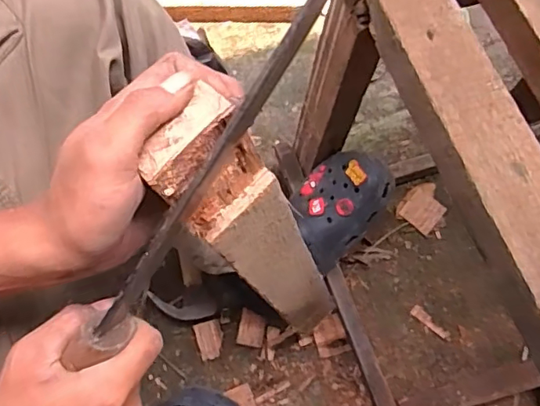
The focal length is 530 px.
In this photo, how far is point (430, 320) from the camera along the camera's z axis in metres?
0.79

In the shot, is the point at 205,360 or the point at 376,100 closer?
the point at 205,360

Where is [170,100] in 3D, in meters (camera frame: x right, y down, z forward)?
(-0.048, -0.050, 0.255)

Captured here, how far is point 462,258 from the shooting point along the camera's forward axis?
0.83m

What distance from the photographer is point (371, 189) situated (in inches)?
25.86

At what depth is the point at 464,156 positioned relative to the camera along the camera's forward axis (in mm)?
389

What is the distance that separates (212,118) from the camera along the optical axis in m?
0.26

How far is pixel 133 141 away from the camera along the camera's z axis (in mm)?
247

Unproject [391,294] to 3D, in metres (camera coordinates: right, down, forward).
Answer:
(0.176, 0.133, 0.796)

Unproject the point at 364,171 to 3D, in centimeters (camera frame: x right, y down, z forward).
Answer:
(11.3, -3.8, 65.5)

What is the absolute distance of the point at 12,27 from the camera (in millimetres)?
341

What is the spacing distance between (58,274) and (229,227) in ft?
0.33

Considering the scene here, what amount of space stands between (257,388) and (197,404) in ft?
0.37

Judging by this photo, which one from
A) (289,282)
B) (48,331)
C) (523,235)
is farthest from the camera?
(289,282)

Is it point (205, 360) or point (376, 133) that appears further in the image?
point (376, 133)

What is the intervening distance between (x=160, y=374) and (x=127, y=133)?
1.791ft

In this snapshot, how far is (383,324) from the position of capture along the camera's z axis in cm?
77.6

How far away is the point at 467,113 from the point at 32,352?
13.22 inches

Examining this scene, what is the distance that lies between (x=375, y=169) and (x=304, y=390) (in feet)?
1.04

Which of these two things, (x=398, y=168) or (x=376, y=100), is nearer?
(x=398, y=168)

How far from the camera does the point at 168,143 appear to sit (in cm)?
25.9

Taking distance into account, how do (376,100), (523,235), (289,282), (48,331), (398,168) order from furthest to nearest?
(376,100)
(398,168)
(289,282)
(523,235)
(48,331)

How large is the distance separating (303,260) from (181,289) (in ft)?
1.11
